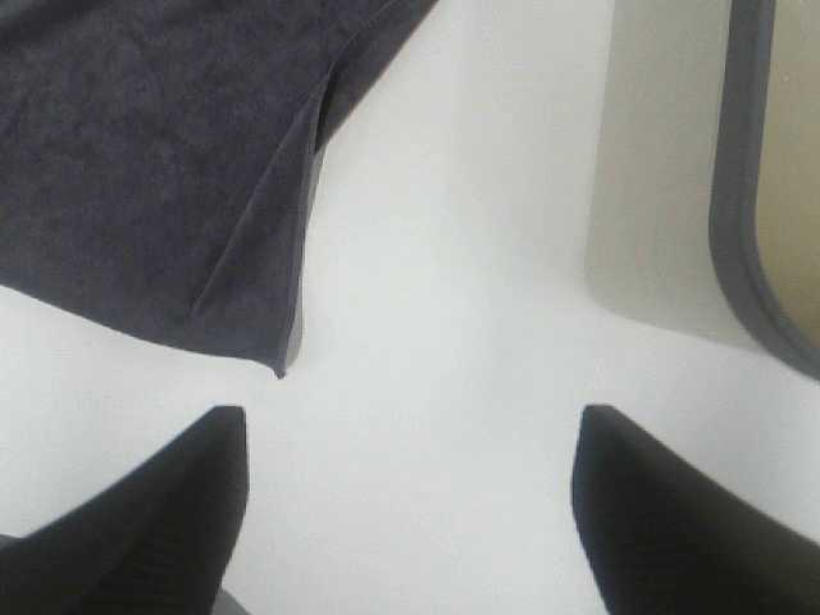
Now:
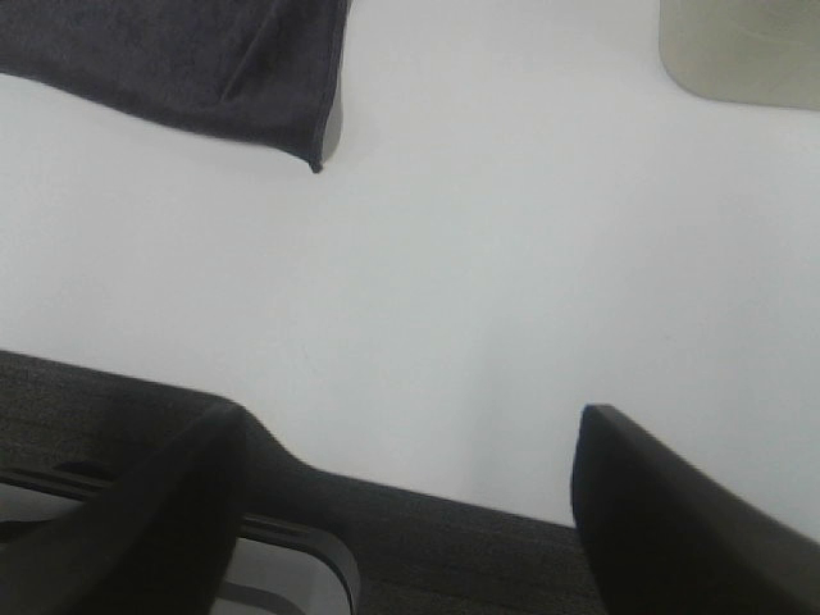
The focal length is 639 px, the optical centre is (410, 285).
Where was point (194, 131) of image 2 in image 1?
[169, 340]
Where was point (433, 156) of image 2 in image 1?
[385, 364]
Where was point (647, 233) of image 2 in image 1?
[567, 438]
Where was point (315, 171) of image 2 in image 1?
[280, 377]
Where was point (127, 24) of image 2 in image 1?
[101, 234]
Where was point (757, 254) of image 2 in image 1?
hidden
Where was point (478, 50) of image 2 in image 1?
[426, 263]
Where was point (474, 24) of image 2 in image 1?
[423, 238]
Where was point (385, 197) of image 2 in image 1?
[341, 402]
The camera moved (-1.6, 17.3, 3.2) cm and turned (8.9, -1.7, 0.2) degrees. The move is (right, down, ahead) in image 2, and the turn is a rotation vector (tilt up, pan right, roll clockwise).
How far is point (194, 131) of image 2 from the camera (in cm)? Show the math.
Same point in image 1: (169, 340)
Lens distortion: small
Without the rotation = (169, 340) rotated by (-8.9, 1.7, -0.2) degrees = (185, 442)
Shift in y = 442 - 131 = 311 px
Pixels from centre = 442 - 285 = 157 px
Depth = (focal length × move down - pixels from centre × move ahead) / shift = (639 × 17.3 - 157 × 3.2) / 311 = (11054.7 - 502.4) / 311 = 10552.3 / 311 = 33.9 cm
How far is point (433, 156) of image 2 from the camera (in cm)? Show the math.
Same point in image 1: (385, 364)
Lens distortion: small
Without the rotation = (385, 364) rotated by (-8.9, 1.7, -0.2) degrees = (404, 468)
Shift in y = 468 - 156 = 312 px
Pixels from centre = 468 - 285 = 183 px
Depth = (focal length × move down - pixels from centre × move ahead) / shift = (639 × 17.3 - 183 × 3.2) / 312 = (11054.7 - 585.6) / 312 = 10469.1 / 312 = 33.6 cm
